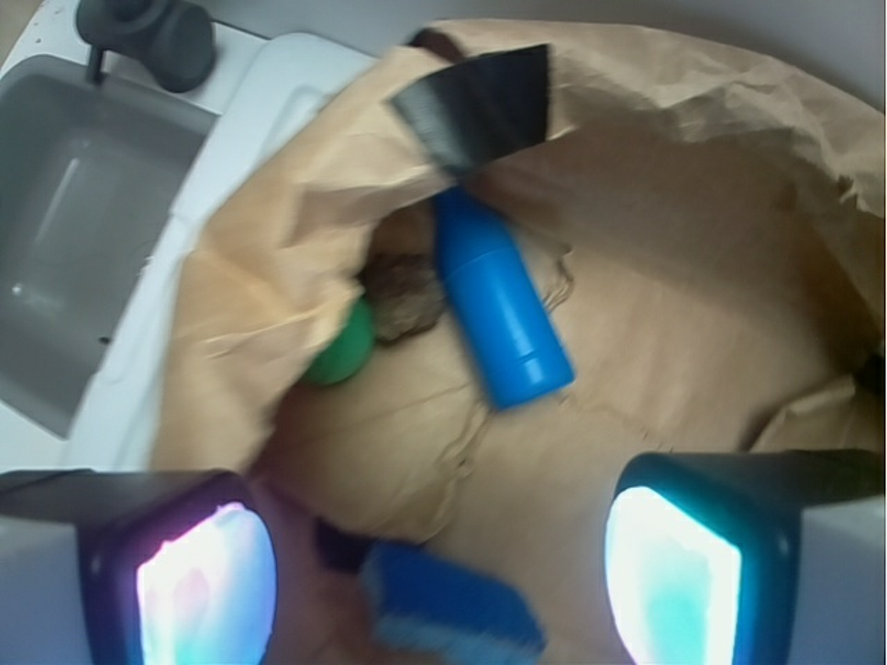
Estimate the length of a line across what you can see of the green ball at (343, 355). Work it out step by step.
Actual size ≈ 3.3 cm
Edges: (323, 384), (372, 316)
Apparent size = √((372 − 323)² + (384 − 316)²) = 84 px
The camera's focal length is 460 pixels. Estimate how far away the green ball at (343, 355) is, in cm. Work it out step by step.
Distance from the camera = focal length × actual size ÷ apparent size = 460 × 3.3 ÷ 84 = 18.1 cm
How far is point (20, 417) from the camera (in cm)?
22.8
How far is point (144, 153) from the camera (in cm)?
26.7
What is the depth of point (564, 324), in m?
0.20
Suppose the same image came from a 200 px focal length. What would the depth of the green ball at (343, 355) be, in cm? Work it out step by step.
Distance from the camera = focal length × actual size ÷ apparent size = 200 × 3.3 ÷ 84 = 7.9 cm
